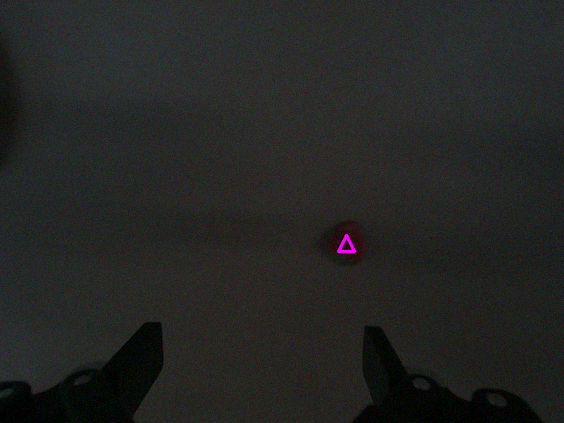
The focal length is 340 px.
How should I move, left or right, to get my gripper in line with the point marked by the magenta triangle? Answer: right
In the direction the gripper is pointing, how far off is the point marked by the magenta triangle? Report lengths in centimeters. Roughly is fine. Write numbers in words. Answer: thirteen centimetres
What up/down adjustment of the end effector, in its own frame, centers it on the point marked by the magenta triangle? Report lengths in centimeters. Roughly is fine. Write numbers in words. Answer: three centimetres up
